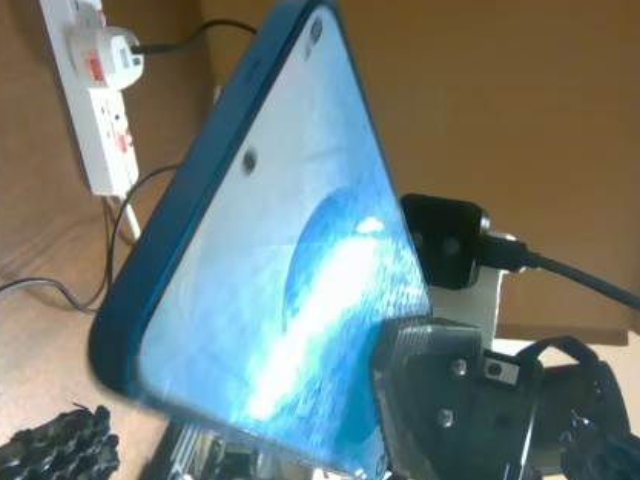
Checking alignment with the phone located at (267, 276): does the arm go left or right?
Left.
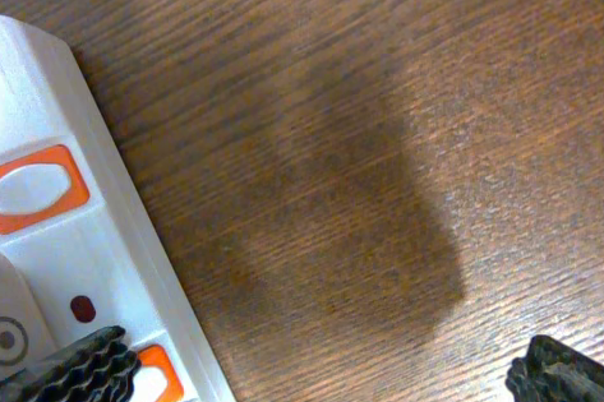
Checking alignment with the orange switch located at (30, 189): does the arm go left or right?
Left.
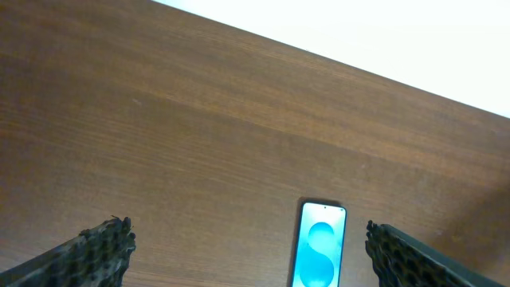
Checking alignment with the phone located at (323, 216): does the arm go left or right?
Right.
